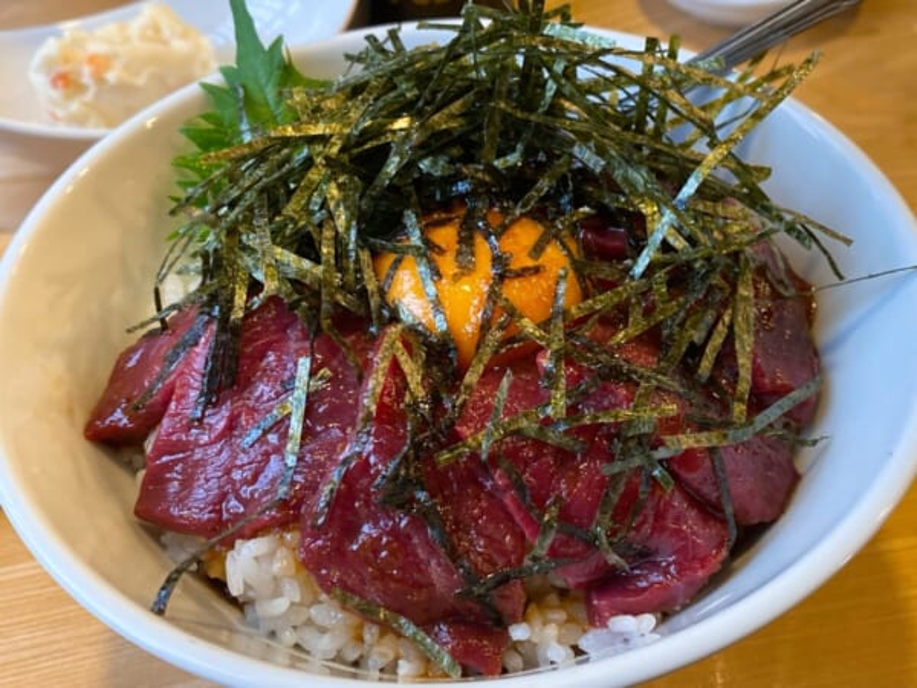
> How far are the spot at 567,142 and the steamed white rice at 375,645 from each other, in m? A rough figure will do.
0.11 m
> The dried seaweed strip at 743,337 — depth, in m? A rough figure will do.
0.25 m
> Estimate how far from the lens the raw egg yolk is. (in m) A rough figure will do.
0.25 m
> Give the depth of the marinated meat slice at 410,529 relative to the camera. (in m) A rough figure will do.
0.23 m
> Distance of the spot at 818,142 from the lens, in m? A rough figure will do.
0.28 m
> Work out how far the pile of meat slices is from the camera's viewpoint. (in m) A rough figure will do.
0.24 m
> In this picture, how far from the camera is the steamed white rice, in m? A rough figure will do.
0.25 m
> How far from the camera would you say the spot at 300,286 is, in m? A rough figure will do.
0.26 m
